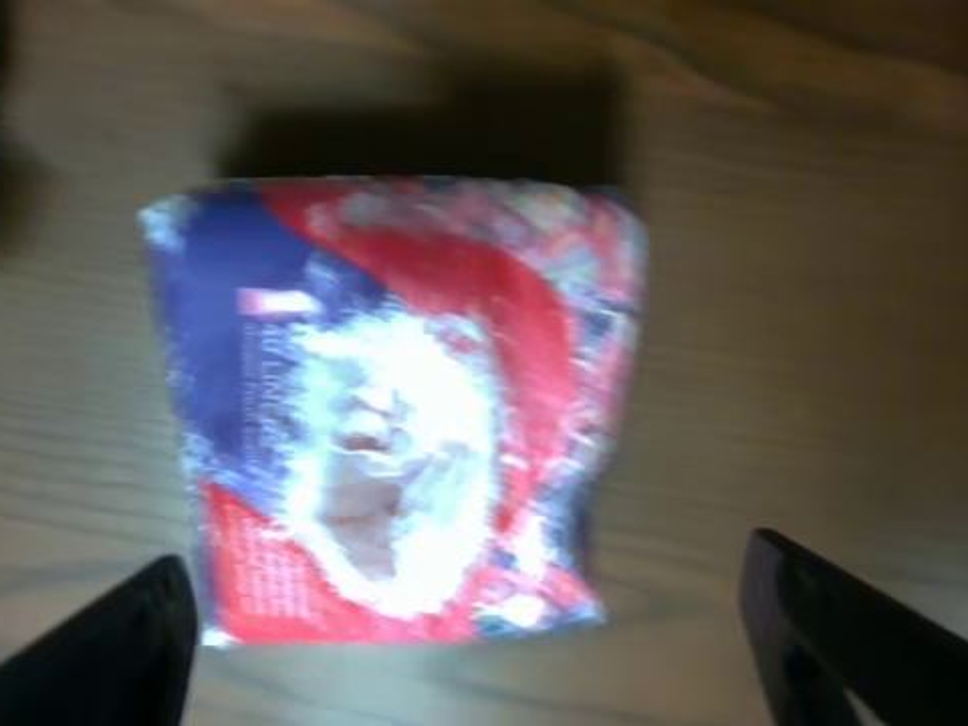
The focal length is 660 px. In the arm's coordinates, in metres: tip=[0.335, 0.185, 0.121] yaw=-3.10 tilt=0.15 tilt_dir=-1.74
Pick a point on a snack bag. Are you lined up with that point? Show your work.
Snack bag: at (400, 321)
Where the gripper would land: (441, 425)
Offset right in the image ≈ -0.010 m
Offset up in the image ≈ 0.026 m
Image right, in the arm's axes = (cos(yaw), sin(yaw)) = (cos(-3.10), sin(-3.10)) = (-0.999, -0.042)
Image up, in the arm's axes = (-sin(yaw), cos(yaw)) = (0.042, -0.999)
Move = offset right × image right + offset up × image up = -0.010 × (-0.999, -0.042) + 0.026 × (0.042, -0.999) = (0.011, -0.026) m
New position = tip + move = (0.335, 0.185) + (0.011, -0.026) = (0.346, 0.159) m
Length of the move = √(0.011² + (-0.026)²) = 0.028 m
Lined up (within 0.02 m)? 0.028 ≥ 0.02, so no
